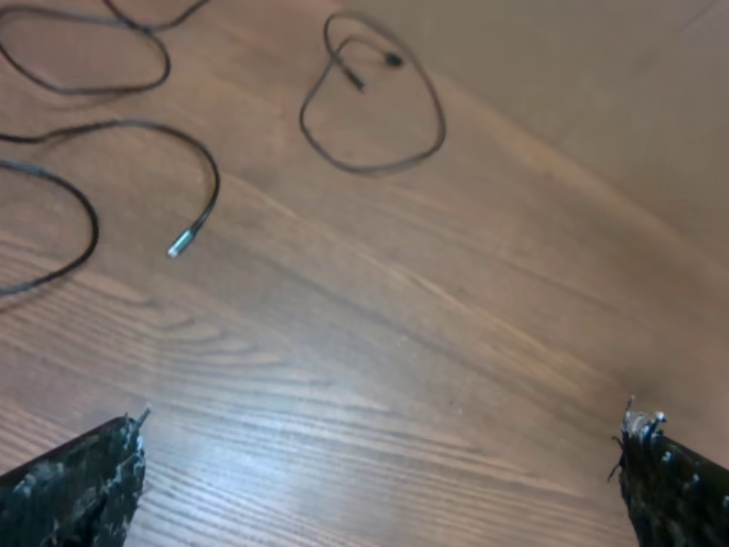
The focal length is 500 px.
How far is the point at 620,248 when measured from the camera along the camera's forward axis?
0.782 m

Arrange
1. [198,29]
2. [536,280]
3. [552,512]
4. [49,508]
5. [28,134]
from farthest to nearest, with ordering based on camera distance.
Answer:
[536,280], [198,29], [552,512], [28,134], [49,508]

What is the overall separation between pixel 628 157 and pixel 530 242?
272 millimetres

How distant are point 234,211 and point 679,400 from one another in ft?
2.180

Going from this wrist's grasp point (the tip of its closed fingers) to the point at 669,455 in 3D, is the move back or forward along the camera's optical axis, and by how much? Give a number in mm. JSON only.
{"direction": "back", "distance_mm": 17}

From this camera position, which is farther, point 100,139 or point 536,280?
point 536,280

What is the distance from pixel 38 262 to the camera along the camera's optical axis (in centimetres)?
42.6

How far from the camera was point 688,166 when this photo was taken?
2.548 ft

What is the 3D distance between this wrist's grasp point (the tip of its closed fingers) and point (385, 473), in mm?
407

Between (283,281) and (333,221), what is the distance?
0.101 m

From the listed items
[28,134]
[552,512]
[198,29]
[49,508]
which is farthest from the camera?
[198,29]

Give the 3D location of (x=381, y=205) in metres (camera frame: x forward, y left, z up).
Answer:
(0.608, -0.022, 0.083)

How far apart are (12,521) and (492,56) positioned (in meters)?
0.800

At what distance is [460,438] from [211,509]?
25.5 cm

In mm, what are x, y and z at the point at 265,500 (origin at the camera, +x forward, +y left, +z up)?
(420, 84, -192)

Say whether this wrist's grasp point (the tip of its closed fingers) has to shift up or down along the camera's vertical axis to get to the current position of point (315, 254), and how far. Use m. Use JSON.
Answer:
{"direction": "up", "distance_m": 0.055}

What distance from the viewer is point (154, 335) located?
0.439 m

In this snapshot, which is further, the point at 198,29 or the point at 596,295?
the point at 596,295

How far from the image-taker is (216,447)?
1.383 feet

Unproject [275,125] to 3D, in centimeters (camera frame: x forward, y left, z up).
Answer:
(59.1, 10.5, 17.6)

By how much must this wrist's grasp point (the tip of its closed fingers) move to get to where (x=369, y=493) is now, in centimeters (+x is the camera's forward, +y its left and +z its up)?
(36.2, -0.1, -17.0)

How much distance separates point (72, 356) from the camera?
16.04 inches

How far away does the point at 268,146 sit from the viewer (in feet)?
1.881

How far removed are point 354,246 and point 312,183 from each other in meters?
0.091

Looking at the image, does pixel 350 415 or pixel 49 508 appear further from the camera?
pixel 350 415

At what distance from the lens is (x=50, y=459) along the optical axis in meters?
0.075

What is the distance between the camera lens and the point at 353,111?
654mm
